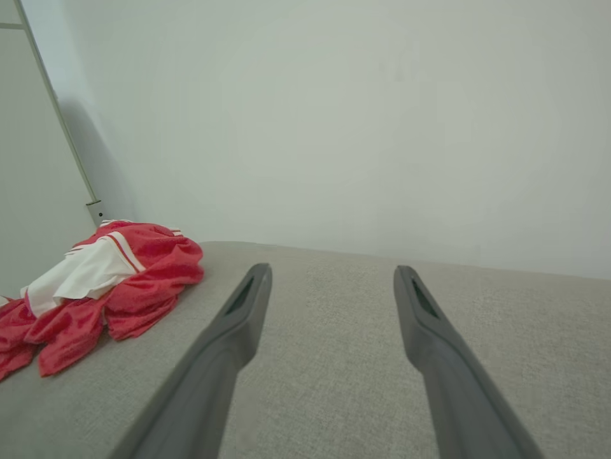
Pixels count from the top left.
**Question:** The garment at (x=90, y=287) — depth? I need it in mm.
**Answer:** about 339 mm

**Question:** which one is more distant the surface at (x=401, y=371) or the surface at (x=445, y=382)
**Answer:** the surface at (x=401, y=371)

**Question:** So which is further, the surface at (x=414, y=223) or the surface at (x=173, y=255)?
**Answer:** the surface at (x=414, y=223)

